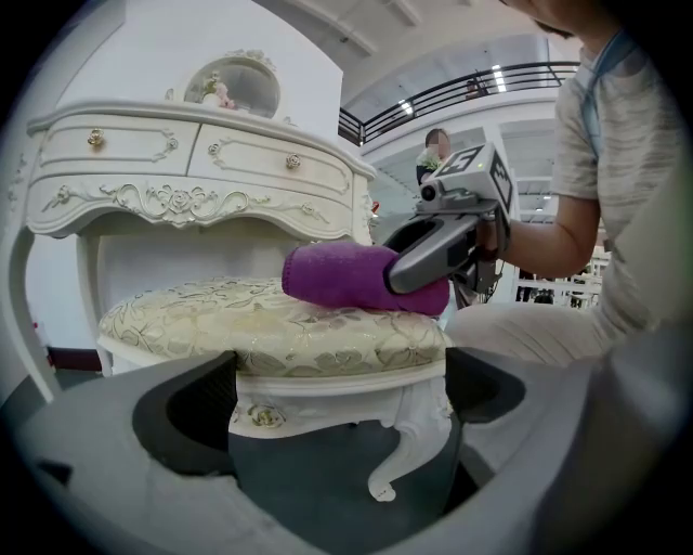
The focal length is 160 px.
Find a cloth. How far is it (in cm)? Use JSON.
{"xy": [328, 274], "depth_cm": 10.8}
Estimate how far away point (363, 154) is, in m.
2.94
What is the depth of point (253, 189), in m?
0.28
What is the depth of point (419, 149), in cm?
218.1
